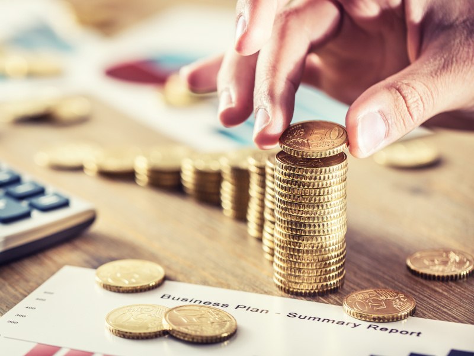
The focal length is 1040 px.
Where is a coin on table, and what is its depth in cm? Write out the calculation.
Position in the image: (379, 305)
Edges: (342, 304), (415, 306)
Apparent span = √((415 − 342)² + (306 − 304)²) = 73 px
True span ≈ 2.4 cm
Depth = focal length × true span ÷ apparent span = 1040 × 2.4 ÷ 73 = 34.2 cm
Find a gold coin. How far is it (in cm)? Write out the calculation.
Position in the image: (199, 324)
Edges: (163, 320), (236, 327)
Apparent span = √((236 − 163)² + (327 − 320)²) = 73 px
True span ≈ 2.3 cm
Depth = focal length × true span ÷ apparent span = 1040 × 2.3 ÷ 73 = 32.8 cm
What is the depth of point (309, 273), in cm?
34.9
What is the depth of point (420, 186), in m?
0.451
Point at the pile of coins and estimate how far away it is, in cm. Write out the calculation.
Position in the image: (311, 209)
Edges: (307, 294), (314, 121)
Apparent span = √((314 − 307)² + (294 − 121)²) = 173 px
True span ≈ 5.7 cm
Depth = focal length × true span ÷ apparent span = 1040 × 5.7 ÷ 173 = 34.3 cm
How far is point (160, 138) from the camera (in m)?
0.522
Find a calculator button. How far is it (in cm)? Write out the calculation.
Position in the image: (25, 190)
Edges: (5, 192), (44, 187)
Apparent span = √((44 − 5)² + (192 − 187)²) = 39 px
True span ≈ 1.5 cm
Depth = focal length × true span ÷ apparent span = 1040 × 1.5 ÷ 39 = 40.0 cm
